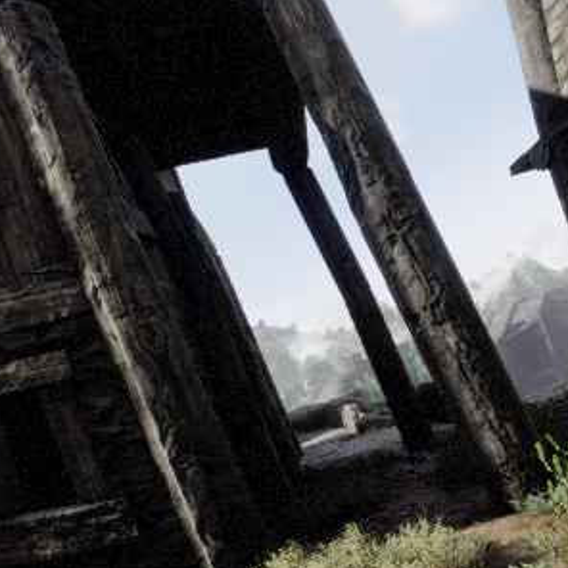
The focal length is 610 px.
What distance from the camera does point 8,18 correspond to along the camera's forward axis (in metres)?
4.83

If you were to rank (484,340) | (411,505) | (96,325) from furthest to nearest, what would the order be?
(411,505) > (96,325) > (484,340)

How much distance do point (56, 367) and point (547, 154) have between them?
19.0 feet

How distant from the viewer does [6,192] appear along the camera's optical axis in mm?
4688

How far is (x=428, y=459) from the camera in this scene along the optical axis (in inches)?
277

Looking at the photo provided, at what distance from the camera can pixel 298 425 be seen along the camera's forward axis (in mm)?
21461

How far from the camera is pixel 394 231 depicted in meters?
4.26

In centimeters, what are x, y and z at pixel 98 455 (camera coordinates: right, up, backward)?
(-134, -126, -422)

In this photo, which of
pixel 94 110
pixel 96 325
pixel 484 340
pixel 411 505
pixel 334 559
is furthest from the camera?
pixel 94 110

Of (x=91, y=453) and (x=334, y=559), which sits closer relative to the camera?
(x=334, y=559)

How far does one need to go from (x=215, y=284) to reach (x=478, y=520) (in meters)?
5.88

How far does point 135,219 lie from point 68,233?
137cm

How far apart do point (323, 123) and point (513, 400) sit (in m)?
2.30

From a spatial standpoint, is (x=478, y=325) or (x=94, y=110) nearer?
(x=478, y=325)

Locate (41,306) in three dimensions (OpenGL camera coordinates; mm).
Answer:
(-1779, -187, -4417)

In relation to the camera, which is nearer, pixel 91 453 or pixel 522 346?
pixel 91 453

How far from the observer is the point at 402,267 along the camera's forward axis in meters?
4.21

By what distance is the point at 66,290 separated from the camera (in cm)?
443

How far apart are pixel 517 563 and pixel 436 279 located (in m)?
1.83

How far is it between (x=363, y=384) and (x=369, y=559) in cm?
4389

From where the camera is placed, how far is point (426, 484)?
5527mm

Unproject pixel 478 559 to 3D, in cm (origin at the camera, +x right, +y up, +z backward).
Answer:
(99, -141, -299)

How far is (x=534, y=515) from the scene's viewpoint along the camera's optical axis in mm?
3738
